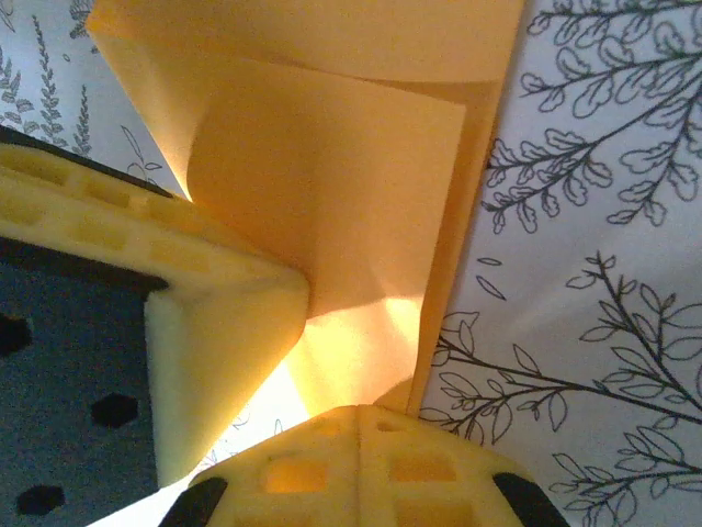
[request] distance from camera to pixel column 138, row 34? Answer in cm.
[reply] 9.4 centimeters
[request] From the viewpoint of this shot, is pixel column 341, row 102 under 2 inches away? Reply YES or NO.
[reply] NO
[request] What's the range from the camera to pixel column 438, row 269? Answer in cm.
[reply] 7.4 centimeters
